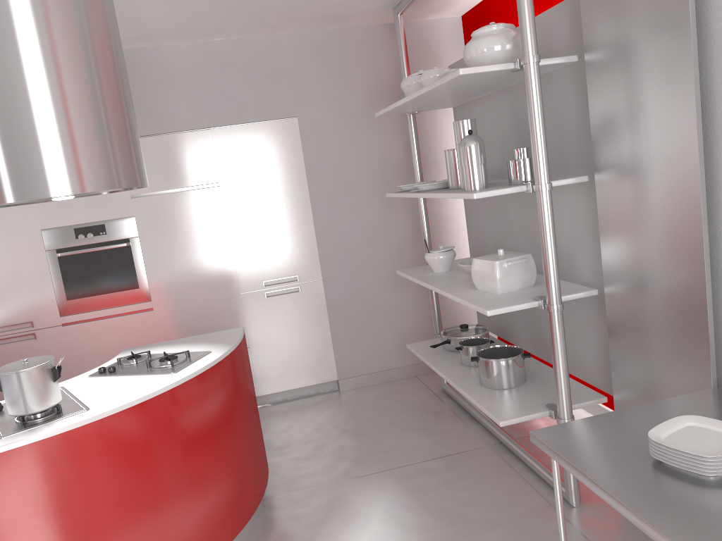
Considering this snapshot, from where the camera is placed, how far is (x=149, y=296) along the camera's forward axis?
14.2 feet

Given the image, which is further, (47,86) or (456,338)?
(456,338)

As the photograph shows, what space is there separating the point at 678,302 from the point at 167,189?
10.7 feet

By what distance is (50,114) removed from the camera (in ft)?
6.93

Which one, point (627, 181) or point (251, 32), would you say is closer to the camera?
point (627, 181)

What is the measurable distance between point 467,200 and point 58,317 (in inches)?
113

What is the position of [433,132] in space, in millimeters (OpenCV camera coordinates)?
(533, -1017, 4613)

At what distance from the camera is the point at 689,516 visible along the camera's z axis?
1470 millimetres

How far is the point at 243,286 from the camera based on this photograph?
4452mm

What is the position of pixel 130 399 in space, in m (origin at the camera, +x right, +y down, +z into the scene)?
(-0.86, 0.48, 2.33)

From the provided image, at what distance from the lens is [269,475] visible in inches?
138

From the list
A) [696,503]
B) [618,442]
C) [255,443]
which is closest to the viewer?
[696,503]

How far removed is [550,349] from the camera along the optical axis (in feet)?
11.3

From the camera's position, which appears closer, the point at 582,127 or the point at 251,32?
the point at 582,127

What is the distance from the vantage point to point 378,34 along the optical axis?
4443mm

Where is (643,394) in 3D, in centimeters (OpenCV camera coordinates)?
(116, 51, 256)

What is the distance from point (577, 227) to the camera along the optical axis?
9.73 feet

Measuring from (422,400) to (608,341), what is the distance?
1773mm

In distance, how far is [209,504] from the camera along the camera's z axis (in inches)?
102

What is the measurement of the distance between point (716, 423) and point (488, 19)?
3.18 metres

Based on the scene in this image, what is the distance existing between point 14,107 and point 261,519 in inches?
83.1

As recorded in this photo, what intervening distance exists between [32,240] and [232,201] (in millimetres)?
1320

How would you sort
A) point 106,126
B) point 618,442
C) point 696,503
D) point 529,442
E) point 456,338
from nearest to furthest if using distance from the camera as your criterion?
point 696,503 → point 618,442 → point 106,126 → point 529,442 → point 456,338
